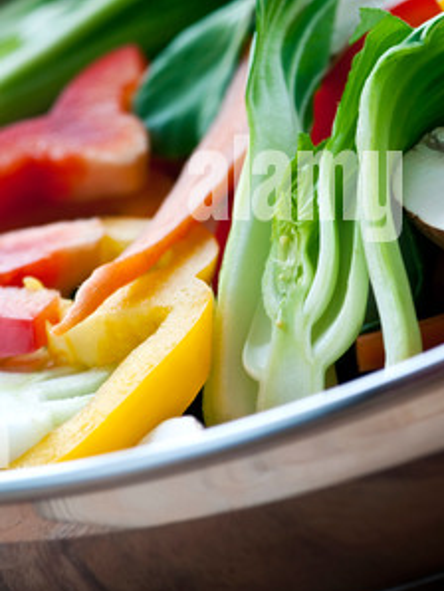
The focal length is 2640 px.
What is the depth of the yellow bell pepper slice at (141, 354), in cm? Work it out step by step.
Edges: (206, 226), (11, 467)
True span ≈ 6.9 cm
Span in the image = √((206 − 11)² + (467 − 226)²) = 310 px
Depth = focal length × true span ÷ span in the image = 2640 × 6.9 ÷ 310 = 58.8 cm
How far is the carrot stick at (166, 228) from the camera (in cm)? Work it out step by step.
Edges: (248, 64), (55, 332)
True span ≈ 7.9 cm
Span in the image = √((248 − 55)² + (332 − 64)²) = 330 px
Depth = focal length × true span ÷ span in the image = 2640 × 7.9 ÷ 330 = 63.2 cm
